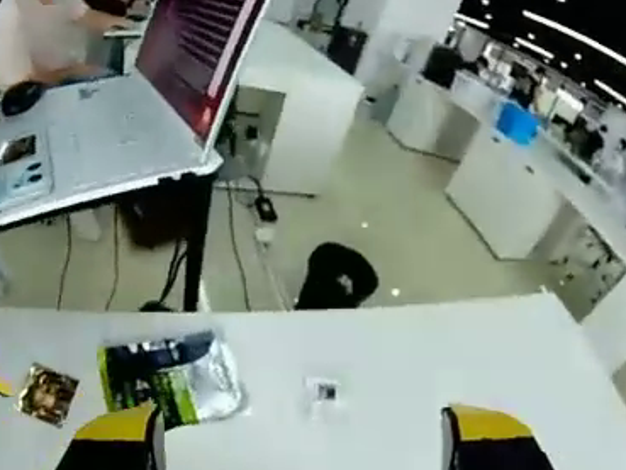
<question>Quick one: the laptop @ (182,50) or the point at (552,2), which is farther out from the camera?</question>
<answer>My answer is the point at (552,2).</answer>
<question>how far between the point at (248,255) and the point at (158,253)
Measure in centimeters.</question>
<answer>Straight line: 41.8 centimetres.</answer>
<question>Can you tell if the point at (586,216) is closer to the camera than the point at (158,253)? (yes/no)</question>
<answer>no</answer>
